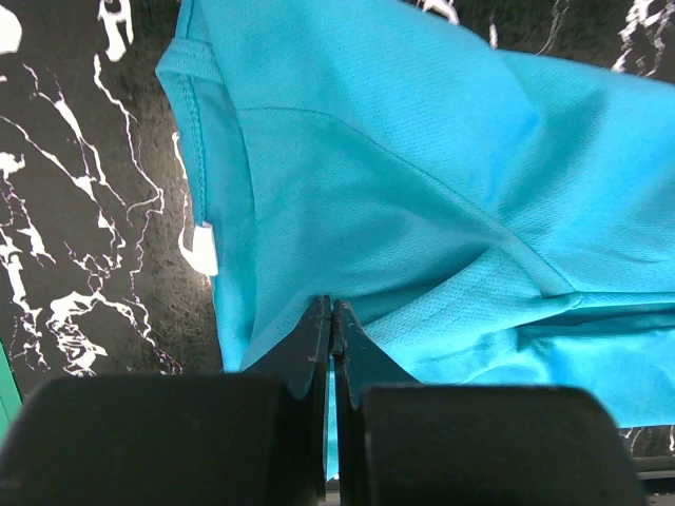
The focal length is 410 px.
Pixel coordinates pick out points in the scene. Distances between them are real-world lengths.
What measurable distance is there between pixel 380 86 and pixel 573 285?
0.151m

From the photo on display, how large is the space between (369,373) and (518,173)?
0.159 meters

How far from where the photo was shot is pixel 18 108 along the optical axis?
0.183 m

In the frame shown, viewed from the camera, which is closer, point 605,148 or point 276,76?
point 276,76

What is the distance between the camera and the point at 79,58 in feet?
0.582

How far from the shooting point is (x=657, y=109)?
19.7cm

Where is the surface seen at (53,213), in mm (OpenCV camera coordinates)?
(-143, -22, 203)

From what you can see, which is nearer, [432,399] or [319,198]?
[432,399]

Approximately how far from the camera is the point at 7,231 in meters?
0.205

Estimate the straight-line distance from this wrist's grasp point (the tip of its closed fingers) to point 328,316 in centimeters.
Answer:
2.7

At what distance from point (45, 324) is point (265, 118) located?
0.171 meters

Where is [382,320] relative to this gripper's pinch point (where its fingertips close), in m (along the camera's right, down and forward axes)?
(0.021, 0.010, 0.035)

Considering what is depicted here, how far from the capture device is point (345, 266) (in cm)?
20.0

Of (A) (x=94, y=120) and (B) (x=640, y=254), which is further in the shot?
(B) (x=640, y=254)

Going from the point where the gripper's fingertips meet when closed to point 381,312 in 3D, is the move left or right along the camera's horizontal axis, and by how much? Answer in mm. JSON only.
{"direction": "right", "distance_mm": 22}

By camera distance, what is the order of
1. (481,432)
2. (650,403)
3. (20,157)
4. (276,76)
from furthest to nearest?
(650,403), (20,157), (276,76), (481,432)

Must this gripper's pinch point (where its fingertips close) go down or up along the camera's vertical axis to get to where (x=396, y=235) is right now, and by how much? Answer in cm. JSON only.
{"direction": "up", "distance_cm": 2.9}

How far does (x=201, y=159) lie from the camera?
0.624 ft

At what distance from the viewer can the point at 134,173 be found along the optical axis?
19.9 cm

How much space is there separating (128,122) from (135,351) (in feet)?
0.427

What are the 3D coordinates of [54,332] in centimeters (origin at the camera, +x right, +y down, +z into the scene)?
(-16.1, 4.3, 23.0)

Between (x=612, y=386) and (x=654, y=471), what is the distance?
13.1 centimetres

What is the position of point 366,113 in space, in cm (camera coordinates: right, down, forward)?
(1.2, -6.1, 17.3)

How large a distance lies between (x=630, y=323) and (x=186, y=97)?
0.279m

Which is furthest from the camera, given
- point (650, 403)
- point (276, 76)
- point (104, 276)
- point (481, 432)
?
point (650, 403)

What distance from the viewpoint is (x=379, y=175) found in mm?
191

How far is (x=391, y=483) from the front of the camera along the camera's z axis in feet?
0.097
